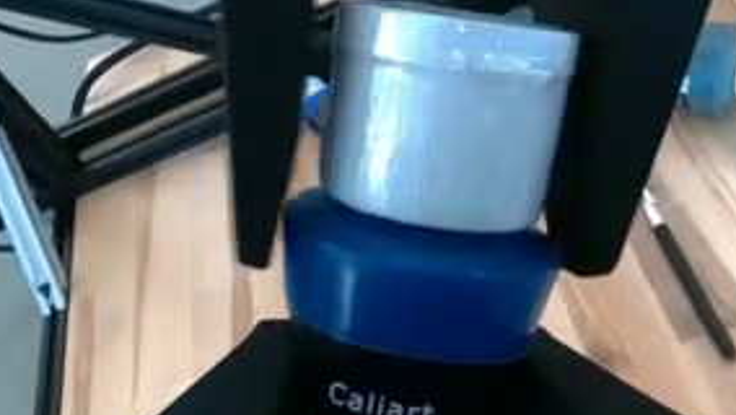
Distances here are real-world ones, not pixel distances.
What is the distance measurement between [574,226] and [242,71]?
41mm

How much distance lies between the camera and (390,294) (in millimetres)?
85

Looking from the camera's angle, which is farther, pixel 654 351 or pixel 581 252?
pixel 654 351

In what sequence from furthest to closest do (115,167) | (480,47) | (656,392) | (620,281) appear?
1. (115,167)
2. (620,281)
3. (656,392)
4. (480,47)

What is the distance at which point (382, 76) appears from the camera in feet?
0.279

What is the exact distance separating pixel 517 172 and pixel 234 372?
1.41 inches

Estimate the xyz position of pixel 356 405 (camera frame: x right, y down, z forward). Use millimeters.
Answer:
(-1, 21, 89)

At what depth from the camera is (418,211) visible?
86 millimetres

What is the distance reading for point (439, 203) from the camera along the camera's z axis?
0.086 metres

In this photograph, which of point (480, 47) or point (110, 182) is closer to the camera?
point (480, 47)

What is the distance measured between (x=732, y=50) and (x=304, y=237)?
1.402 feet

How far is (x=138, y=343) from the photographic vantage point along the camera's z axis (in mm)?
542

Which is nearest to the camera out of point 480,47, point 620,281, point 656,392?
point 480,47

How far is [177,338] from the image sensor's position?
0.533 metres

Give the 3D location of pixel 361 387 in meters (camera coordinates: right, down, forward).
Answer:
(-0.001, 0.019, 0.088)

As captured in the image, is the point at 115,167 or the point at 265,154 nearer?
the point at 265,154

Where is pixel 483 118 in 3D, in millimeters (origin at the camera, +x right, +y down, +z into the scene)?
(11, -9, 84)

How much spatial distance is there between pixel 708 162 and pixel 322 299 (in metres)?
0.428

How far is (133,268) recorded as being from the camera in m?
0.587

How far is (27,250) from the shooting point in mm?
590

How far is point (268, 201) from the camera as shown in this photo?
0.089 metres

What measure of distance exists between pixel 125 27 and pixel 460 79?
0.519 metres
